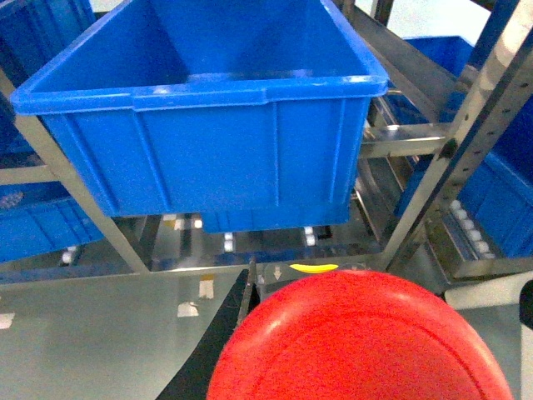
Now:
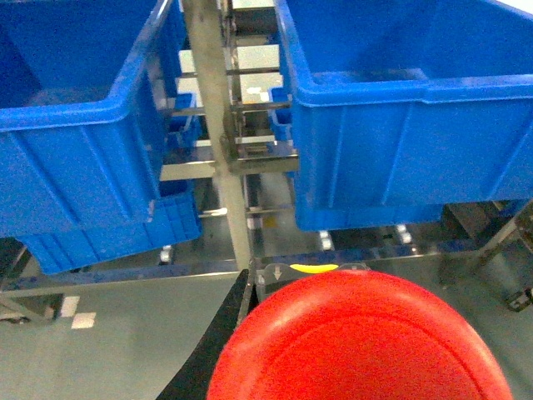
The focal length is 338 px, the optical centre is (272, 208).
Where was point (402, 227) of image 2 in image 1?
[310, 230]
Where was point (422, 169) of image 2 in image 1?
[190, 176]
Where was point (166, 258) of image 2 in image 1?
[68, 260]
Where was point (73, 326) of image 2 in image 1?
out of view
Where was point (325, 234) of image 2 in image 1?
[229, 236]
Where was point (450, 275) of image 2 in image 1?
hidden
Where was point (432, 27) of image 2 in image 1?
[307, 28]
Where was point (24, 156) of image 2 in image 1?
out of view
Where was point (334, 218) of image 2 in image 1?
[237, 220]
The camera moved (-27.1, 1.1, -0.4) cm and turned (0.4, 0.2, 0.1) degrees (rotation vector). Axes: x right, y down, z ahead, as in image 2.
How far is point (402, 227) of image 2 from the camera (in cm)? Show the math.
Same point in image 1: (310, 230)
Lens distortion: small
Corrected for the turn = (310, 230) rotated by (-0.4, -0.2, -0.1) degrees = (309, 232)
Shift in x = 309 - 402 = -93 px
Pixels from centre = 309 - 272 = 37 px
Depth = (focal length * move right - pixels from centre * move ahead) / shift = (338 * (-27.1) - 37 * (-0.4)) / (-93) = (-9159.8 - (-14.8)) / (-93) = -9145 / (-93) = 98.3 cm
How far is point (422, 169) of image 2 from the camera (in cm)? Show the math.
Same point in image 1: (190, 176)
Lens distortion: small
Corrected for the turn = (190, 176) rotated by (-0.4, -0.2, -0.1) degrees = (189, 178)
Shift in x = 189 - 422 = -233 px
Pixels from centre = 189 - 272 = -83 px
Depth = (focal length * move right - pixels from centre * move ahead) / shift = (338 * (-27.1) - (-83) * (-0.4)) / (-233) = (-9159.8 - 33.2) / (-233) = -9193 / (-233) = 39.5 cm
